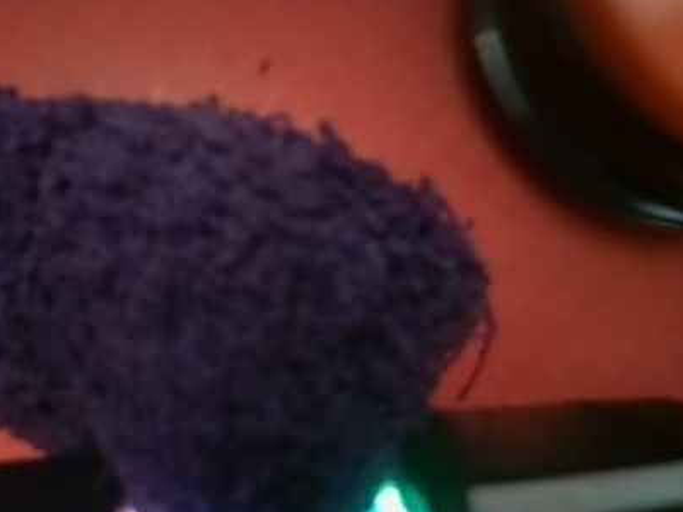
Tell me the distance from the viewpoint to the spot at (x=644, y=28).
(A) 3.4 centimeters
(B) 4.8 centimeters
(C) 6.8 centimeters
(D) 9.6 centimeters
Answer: D
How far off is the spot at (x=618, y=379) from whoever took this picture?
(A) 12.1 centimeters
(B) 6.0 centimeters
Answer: A
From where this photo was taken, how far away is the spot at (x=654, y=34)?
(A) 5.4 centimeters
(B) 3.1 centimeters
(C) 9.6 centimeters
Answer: C
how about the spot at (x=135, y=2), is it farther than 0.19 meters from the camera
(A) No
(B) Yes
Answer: A
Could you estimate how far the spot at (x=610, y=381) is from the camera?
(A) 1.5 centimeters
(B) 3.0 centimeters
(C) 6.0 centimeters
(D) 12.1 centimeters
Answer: D
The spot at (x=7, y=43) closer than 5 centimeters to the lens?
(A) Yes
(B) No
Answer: B
